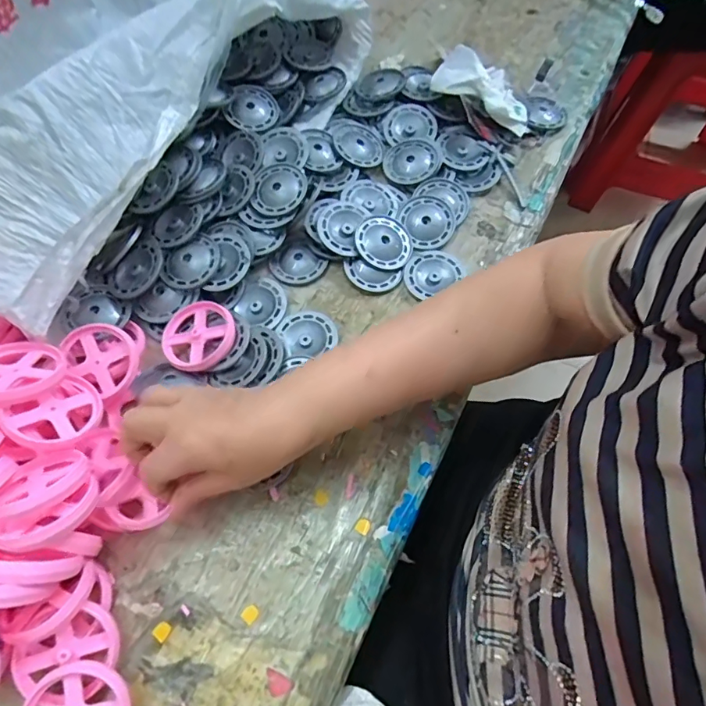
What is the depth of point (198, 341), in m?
0.400
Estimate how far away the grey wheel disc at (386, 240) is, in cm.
45.0
